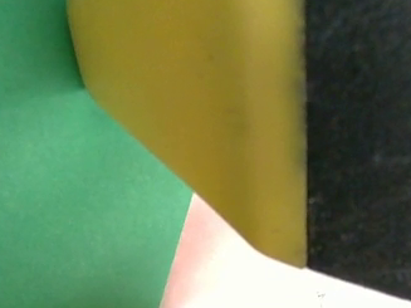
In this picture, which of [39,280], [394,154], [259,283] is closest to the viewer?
[394,154]

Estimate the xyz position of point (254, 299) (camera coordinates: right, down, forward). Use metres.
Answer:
(0.011, 0.032, 0.106)

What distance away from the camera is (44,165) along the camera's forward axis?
0.066 metres

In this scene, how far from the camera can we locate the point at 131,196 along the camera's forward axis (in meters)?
0.078

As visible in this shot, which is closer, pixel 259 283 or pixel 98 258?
pixel 98 258

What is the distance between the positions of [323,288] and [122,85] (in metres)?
0.090

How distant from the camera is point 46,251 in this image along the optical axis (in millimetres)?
69

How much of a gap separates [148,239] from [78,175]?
18mm

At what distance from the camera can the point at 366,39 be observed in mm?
34

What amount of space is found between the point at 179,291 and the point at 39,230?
0.032m

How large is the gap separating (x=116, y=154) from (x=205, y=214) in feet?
0.081

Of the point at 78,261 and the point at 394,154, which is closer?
the point at 394,154

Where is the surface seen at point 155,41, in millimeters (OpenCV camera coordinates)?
(-5, -11, 48)

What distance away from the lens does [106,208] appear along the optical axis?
75 mm

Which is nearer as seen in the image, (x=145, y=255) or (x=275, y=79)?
(x=275, y=79)

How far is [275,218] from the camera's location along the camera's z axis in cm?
4.3

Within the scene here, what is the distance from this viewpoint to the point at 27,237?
0.066 metres

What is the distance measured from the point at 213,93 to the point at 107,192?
0.036 m

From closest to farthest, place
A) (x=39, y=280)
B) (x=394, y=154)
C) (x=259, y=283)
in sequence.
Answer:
1. (x=394, y=154)
2. (x=39, y=280)
3. (x=259, y=283)

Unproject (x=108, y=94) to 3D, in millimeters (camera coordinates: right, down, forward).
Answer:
(-12, -7, 62)

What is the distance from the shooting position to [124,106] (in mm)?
59

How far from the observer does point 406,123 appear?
35 millimetres
